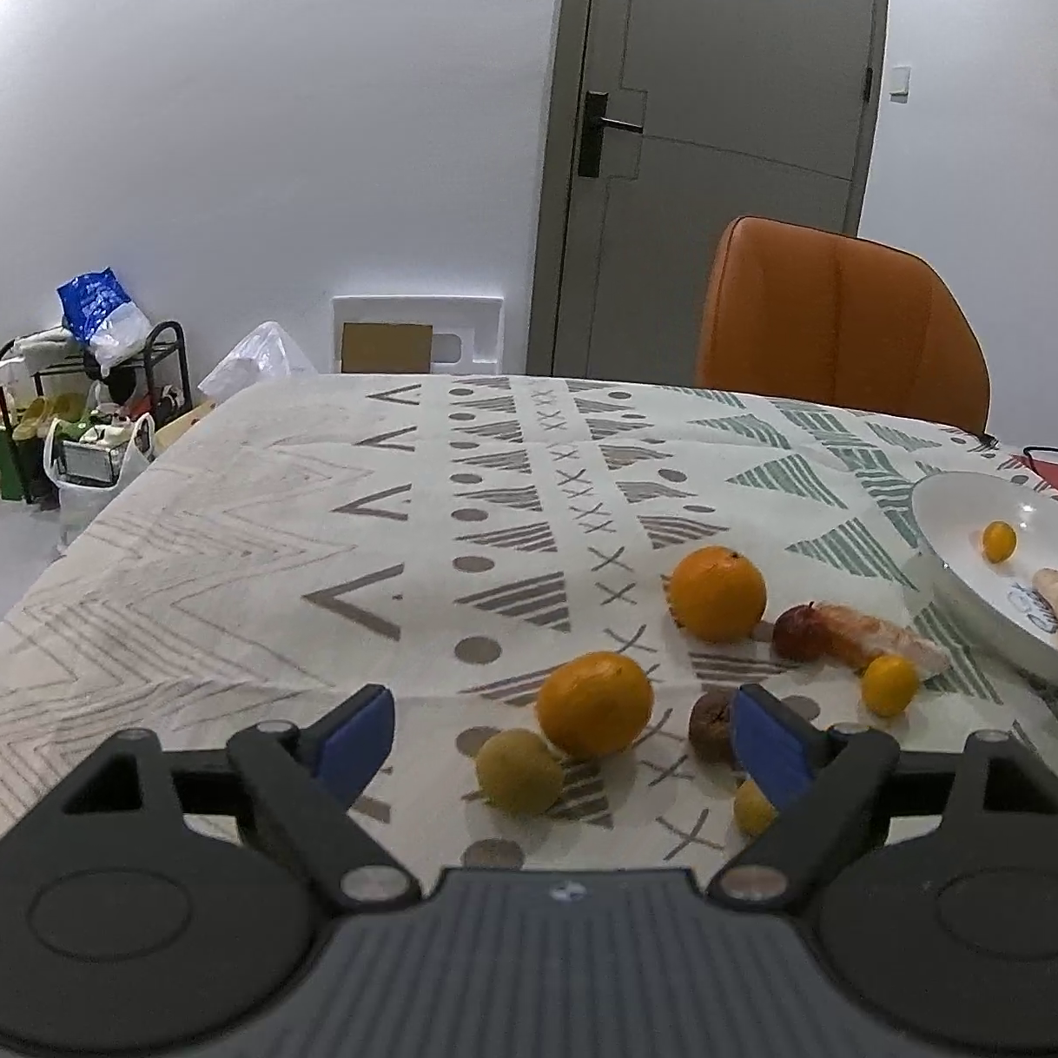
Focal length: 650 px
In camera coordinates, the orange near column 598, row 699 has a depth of 201 mm.
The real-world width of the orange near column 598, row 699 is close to 39 mm.
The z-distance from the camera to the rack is 1503 mm.
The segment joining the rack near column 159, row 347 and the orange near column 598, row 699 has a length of 1843 mm.
